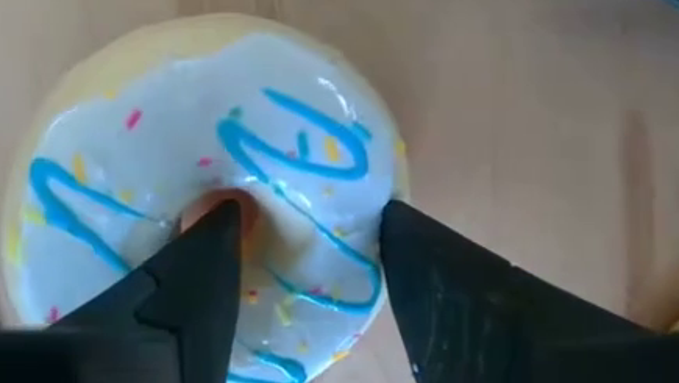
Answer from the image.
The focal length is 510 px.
To line the gripper up with the white donut @ (x=141, y=153), it should move 3.5 cm to the left and 2.1 cm up.
